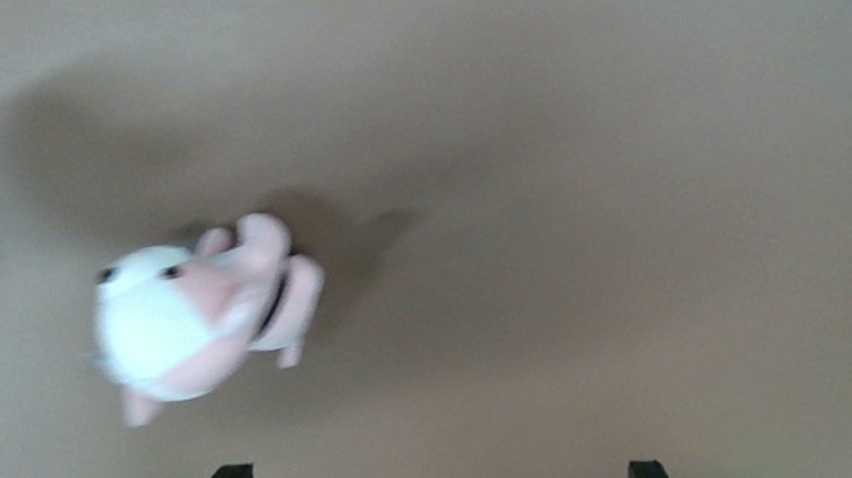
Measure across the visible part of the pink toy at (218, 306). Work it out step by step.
Real size ≈ 18.3 cm
Edge pixels: (101, 353), (319, 267)
Apparent size = sqrt((319 - 101)^2 + (353 - 267)^2) = 234 px
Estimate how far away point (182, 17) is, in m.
0.495
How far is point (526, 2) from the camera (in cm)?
45.3
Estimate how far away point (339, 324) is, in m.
0.605
